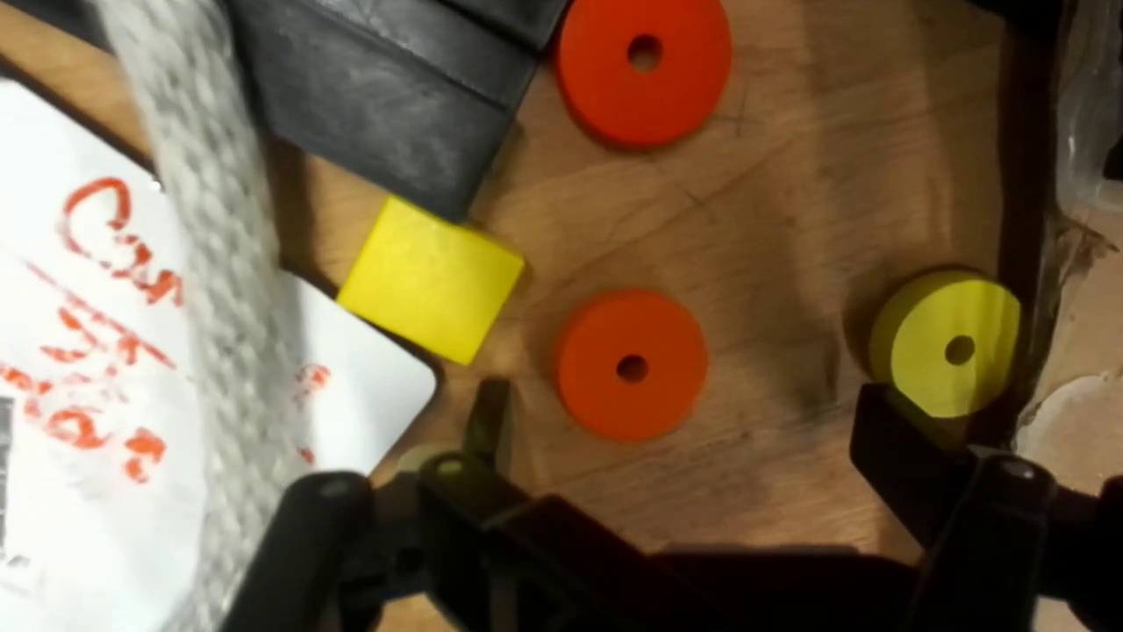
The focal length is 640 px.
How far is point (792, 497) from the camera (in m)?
0.174
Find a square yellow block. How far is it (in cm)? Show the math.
Pixel: (429, 282)
Edge pixels: (363, 245), (498, 315)
Size in pixels = √((498 − 363)² + (315 − 245)²) = 152 px
Actual size ≈ 3.2 cm
Depth = focal length × actual size ÷ size in pixels = 640 × 3.2 ÷ 152 = 13.5 cm
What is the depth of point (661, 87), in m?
0.131
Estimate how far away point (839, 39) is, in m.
0.142
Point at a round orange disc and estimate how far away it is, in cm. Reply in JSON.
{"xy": [631, 401], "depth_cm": 15.0}
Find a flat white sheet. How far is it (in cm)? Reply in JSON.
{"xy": [96, 535], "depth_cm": 14.9}
